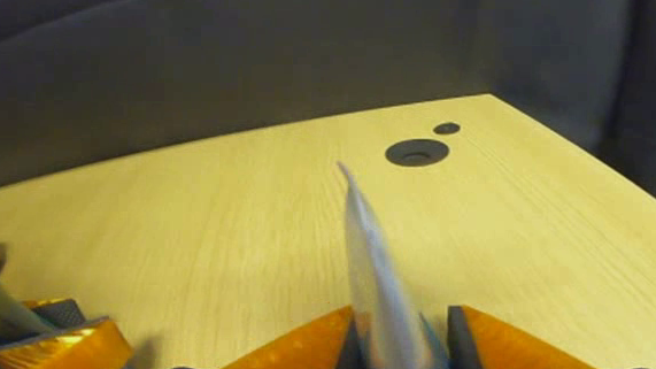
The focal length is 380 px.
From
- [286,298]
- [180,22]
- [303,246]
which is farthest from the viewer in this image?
[180,22]

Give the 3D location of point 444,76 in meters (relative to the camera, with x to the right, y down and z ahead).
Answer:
(0.140, -0.153, 0.422)

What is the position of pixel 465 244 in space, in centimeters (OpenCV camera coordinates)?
(8.5, 4.3, 21.6)

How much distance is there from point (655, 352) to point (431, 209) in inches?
7.20

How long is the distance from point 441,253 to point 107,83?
15.47 inches

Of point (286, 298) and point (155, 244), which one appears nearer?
point (286, 298)

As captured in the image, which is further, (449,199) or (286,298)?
(449,199)

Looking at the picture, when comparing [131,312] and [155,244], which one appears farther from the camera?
[155,244]

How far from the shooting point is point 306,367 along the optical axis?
0.098m

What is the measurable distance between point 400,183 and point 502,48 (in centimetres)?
27.6

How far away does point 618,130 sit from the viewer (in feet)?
1.556

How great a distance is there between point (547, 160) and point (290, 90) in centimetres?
28.6

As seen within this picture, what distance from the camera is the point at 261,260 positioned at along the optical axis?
241 mm

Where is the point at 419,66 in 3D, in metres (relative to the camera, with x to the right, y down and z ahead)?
(0.105, -0.161, 0.407)

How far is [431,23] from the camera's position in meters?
0.368

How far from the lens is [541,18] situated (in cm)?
37.0

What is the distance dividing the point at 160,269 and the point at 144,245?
0.135 feet

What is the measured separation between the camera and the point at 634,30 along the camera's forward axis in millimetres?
363

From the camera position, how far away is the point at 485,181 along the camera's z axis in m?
0.268

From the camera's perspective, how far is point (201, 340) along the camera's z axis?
18.9 centimetres

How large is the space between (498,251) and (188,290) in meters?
0.202

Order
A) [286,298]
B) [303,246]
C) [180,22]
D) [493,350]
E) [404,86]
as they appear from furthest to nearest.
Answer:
[404,86] → [180,22] → [303,246] → [286,298] → [493,350]

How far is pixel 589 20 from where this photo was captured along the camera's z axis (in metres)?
0.371
